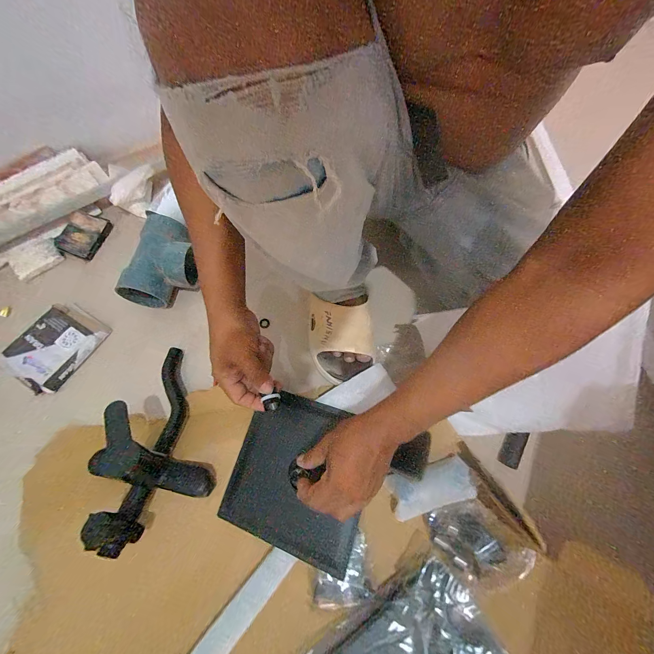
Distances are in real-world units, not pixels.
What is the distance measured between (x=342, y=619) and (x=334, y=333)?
1.236 feet

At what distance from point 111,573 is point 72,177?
2.445 feet

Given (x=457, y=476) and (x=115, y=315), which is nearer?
(x=457, y=476)

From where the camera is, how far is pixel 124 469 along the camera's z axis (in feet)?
1.201

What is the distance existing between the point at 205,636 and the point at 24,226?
2.572ft

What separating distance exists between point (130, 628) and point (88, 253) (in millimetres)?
621

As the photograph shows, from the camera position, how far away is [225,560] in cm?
38.5

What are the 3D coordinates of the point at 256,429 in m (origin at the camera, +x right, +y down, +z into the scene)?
(-0.110, 0.160, 0.435)

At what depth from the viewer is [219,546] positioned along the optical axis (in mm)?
388

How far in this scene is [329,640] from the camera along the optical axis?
0.344 m

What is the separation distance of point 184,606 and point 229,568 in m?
0.067

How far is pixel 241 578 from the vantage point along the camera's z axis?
14.90 inches

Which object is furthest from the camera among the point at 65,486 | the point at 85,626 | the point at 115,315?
the point at 115,315

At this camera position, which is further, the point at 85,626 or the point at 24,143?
the point at 24,143

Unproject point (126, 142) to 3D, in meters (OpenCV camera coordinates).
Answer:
(-0.477, -0.438, 0.661)

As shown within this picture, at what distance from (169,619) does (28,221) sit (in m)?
0.749

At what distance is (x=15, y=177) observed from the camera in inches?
22.57

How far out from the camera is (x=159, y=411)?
1.553 ft

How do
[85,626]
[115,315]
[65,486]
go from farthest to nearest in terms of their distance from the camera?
[115,315] → [65,486] → [85,626]

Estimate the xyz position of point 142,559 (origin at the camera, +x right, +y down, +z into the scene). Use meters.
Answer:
(-0.244, 0.308, 0.369)

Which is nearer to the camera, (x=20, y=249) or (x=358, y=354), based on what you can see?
(x=358, y=354)

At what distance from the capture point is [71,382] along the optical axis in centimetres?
47.7

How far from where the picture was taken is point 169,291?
511 mm
